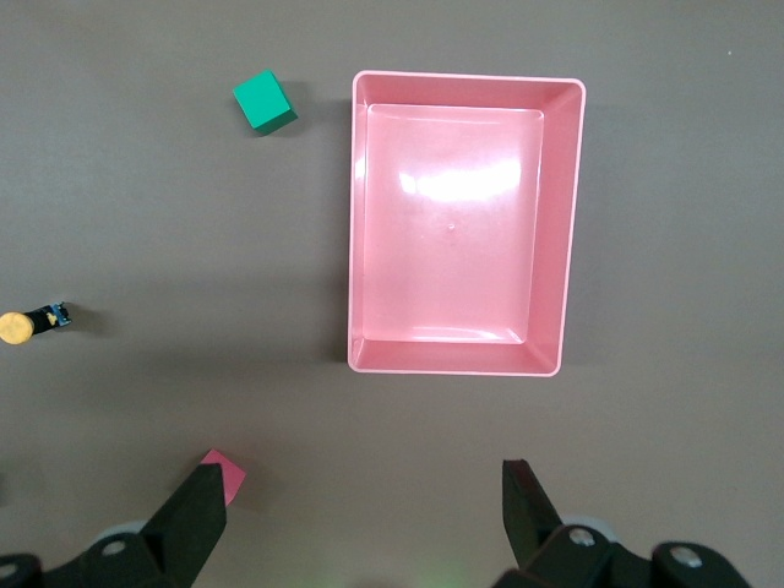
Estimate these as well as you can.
The green cube is approximately 4.8 cm in width.
